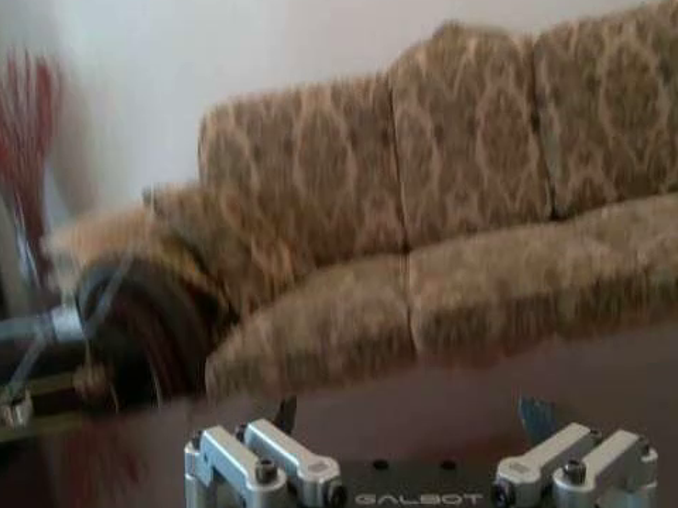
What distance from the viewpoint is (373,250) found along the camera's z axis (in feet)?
5.344

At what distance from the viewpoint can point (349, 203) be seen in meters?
1.654

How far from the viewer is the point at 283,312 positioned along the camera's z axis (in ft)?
4.033

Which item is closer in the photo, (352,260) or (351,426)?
(351,426)

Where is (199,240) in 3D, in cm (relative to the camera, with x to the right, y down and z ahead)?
(-38.5, -2.8, 133.1)

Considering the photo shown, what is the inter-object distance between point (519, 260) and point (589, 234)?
0.313 metres

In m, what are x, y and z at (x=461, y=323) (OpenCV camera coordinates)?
(0.289, 0.123, 1.059)

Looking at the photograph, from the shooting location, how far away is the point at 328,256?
1.647 m

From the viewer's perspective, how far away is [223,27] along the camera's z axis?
1.983 metres

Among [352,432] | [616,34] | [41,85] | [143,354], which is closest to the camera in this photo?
[352,432]

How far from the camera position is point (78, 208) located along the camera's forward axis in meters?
2.161

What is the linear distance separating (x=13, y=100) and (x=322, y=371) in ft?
5.842

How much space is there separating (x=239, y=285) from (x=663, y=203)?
1304 mm

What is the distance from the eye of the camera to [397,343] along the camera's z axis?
3.593 feet

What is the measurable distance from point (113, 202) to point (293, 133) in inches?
37.40

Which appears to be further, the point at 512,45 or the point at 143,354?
the point at 512,45

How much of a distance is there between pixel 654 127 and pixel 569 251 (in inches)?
26.42

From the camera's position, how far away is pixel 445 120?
1.627 m

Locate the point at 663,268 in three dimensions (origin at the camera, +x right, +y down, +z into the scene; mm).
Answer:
(751, 26, 995)

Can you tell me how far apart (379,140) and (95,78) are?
4.241 feet

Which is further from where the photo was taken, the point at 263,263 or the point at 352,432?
the point at 263,263

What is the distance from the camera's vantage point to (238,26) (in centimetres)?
197.4

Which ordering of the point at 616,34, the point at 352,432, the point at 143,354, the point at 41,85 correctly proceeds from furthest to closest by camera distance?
the point at 41,85
the point at 616,34
the point at 143,354
the point at 352,432
